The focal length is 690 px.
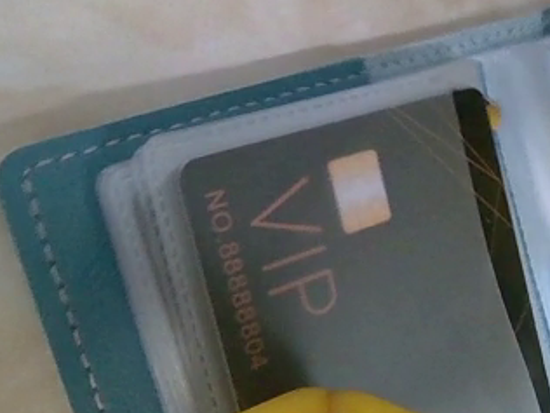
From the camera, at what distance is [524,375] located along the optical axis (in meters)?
0.121

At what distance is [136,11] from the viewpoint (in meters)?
0.102

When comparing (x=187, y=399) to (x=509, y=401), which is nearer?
(x=187, y=399)

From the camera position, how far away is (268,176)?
0.104 m

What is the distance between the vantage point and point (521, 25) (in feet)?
0.424

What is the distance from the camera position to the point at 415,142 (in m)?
0.115

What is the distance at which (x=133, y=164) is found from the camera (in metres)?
0.097

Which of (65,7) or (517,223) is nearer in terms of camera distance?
(65,7)

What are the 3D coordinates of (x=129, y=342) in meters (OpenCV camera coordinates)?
(-0.020, 0.019, 0.098)

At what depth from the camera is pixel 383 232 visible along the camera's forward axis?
111mm

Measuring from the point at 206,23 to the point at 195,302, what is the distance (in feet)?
0.139

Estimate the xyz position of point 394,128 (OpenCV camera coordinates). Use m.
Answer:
(0.020, -0.013, 0.114)

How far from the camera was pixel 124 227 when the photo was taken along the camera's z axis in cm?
9.7

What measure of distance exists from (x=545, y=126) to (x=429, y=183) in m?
0.031

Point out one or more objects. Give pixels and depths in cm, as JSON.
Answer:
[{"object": "grey VIP credit card", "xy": [352, 276], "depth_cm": 10.8}]

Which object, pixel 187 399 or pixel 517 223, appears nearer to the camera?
pixel 187 399

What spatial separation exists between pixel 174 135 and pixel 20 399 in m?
0.041
